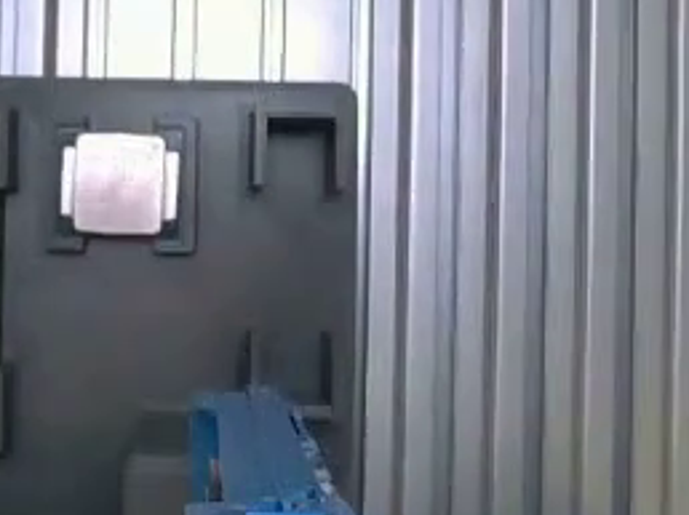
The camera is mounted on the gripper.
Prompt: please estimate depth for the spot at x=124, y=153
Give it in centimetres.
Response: 43.5 cm

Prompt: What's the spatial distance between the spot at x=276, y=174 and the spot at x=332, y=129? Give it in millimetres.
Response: 31 mm

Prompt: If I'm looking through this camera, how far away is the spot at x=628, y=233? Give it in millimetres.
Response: 489 mm

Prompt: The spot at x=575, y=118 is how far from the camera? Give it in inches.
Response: 18.9 in

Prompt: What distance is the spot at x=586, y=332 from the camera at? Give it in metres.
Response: 0.485 m

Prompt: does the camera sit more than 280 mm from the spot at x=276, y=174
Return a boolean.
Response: true

